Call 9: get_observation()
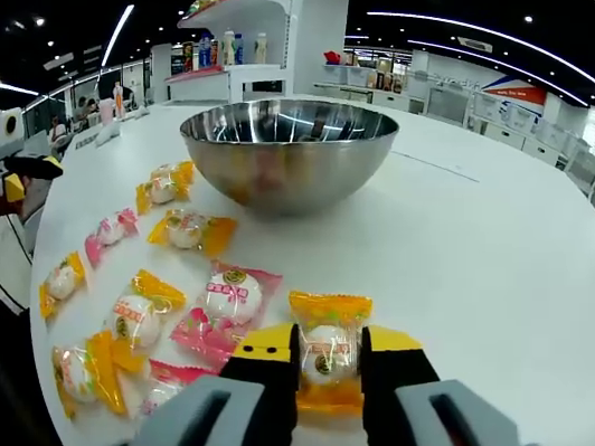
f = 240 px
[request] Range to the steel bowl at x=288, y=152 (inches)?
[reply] About 5.0 inches
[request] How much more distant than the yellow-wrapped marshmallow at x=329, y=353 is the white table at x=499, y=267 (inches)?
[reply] About 2.5 inches
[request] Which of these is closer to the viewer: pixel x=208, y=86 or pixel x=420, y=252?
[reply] Pixel x=420, y=252
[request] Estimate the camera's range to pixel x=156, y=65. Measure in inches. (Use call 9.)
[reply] About 206.3 inches
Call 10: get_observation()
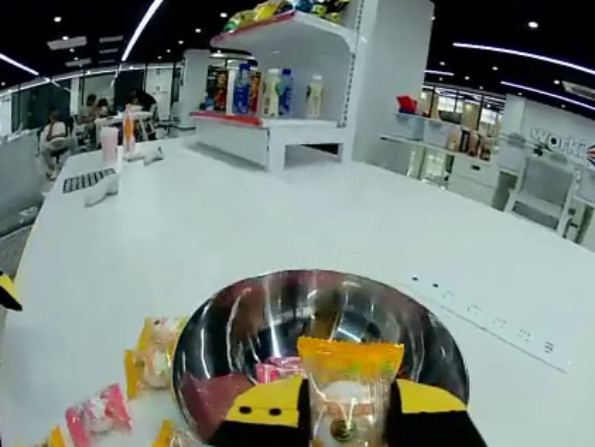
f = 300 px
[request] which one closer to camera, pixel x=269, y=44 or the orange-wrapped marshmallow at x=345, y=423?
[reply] The orange-wrapped marshmallow at x=345, y=423
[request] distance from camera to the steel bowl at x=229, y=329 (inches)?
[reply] About 8.7 inches
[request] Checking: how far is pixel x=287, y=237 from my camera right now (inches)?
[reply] About 21.1 inches
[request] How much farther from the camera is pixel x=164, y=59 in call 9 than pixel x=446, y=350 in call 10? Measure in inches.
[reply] 203.6 inches
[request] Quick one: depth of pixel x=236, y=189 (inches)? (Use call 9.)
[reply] About 6.4 inches
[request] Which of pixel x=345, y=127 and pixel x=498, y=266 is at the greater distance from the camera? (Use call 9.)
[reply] Pixel x=345, y=127
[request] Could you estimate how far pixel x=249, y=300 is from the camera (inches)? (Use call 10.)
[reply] About 9.6 inches
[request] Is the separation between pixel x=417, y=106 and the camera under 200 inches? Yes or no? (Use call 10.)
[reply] Yes
